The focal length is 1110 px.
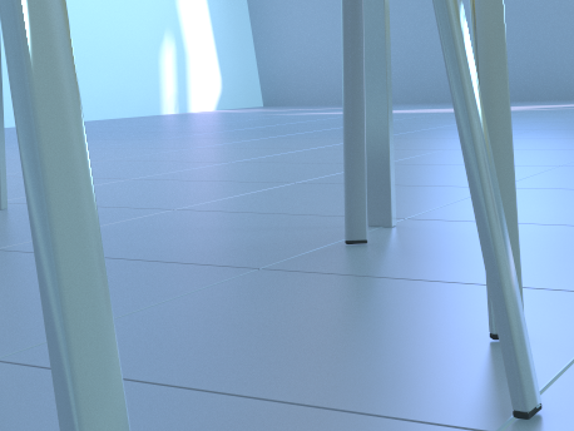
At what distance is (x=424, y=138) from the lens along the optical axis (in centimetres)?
308

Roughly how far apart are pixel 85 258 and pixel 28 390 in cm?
39

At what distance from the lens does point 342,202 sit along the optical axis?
1653 millimetres

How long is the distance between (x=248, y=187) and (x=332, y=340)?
1.10m

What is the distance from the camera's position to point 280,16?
6.45 m

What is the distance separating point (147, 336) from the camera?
32.9 inches

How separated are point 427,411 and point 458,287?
36 cm

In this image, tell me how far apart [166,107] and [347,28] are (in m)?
4.62

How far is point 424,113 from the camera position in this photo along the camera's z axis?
4770 millimetres

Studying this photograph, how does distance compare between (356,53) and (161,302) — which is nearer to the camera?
(161,302)

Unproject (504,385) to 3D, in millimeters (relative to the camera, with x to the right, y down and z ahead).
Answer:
(129, 101, 699)

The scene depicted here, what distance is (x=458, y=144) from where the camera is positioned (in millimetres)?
2795

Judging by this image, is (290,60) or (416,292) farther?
(290,60)

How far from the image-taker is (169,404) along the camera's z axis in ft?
2.19

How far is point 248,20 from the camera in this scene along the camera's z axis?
257 inches

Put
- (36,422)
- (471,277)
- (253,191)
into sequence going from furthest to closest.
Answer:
(253,191), (471,277), (36,422)

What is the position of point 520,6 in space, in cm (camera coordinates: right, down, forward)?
(120, -108, 582)

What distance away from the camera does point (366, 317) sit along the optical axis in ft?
2.91

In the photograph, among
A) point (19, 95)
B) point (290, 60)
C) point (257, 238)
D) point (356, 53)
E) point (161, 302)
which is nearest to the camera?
point (19, 95)

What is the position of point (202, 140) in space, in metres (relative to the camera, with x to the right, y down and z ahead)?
(-0.25, -0.22, 3.30)

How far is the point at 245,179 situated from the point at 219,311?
1.13 meters

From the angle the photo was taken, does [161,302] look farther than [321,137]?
No

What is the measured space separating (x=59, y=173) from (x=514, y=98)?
5.74 metres
